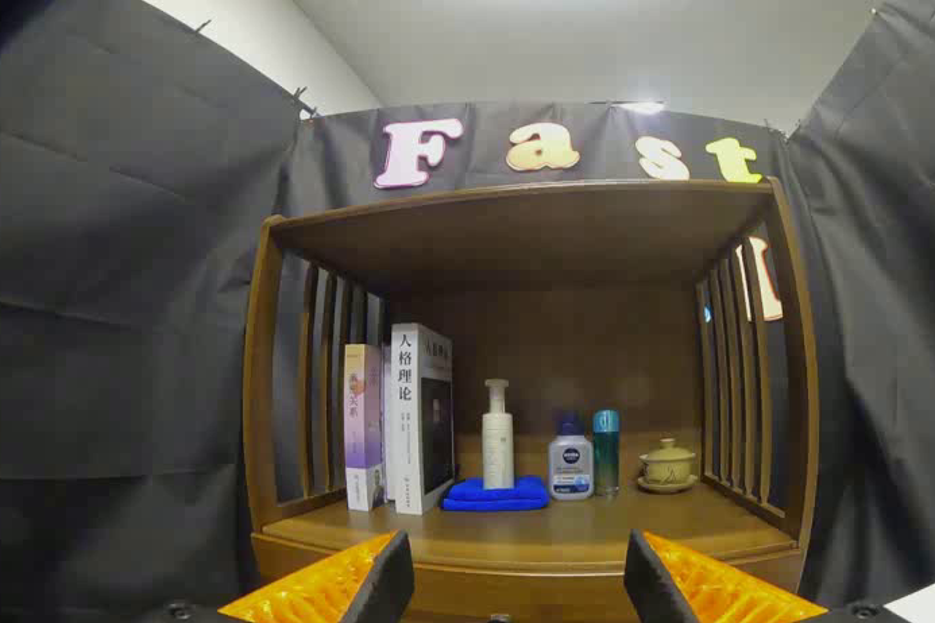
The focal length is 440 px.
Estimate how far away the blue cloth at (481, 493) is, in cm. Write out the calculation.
Actual size ≈ 13.0 cm
Edges: (445, 495), (546, 492)
Apparent size = √((546 − 445)² + (495 − 492)²) = 101 px
Distance from the camera = focal length × actual size ÷ apparent size = 440 × 13.0 ÷ 101 = 56.6 cm
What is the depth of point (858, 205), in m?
1.093
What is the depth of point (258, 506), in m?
0.383
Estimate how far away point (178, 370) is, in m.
0.761
